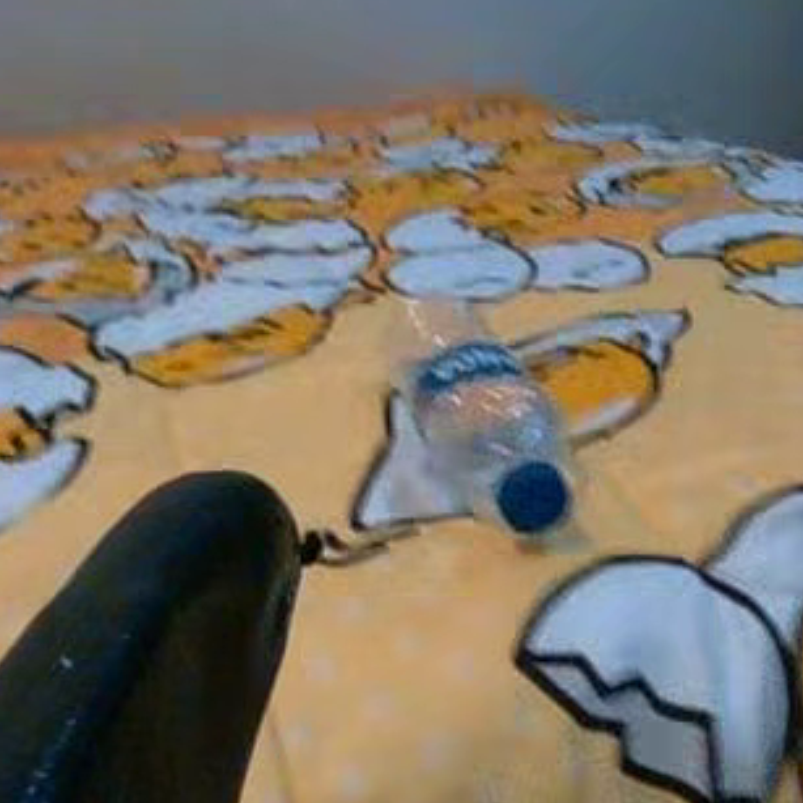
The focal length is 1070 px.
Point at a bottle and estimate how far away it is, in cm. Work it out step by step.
Location: (490, 425)
Edges: (429, 456), (530, 374)
Apparent size = √((530 − 429)² + (456 − 374)²) = 130 px
Real size ≈ 5.8 cm
Depth = focal length × real size ÷ apparent size = 1070 × 5.8 ÷ 130 = 47.7 cm
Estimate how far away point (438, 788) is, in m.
0.359
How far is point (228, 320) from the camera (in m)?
0.718
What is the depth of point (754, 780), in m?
0.391
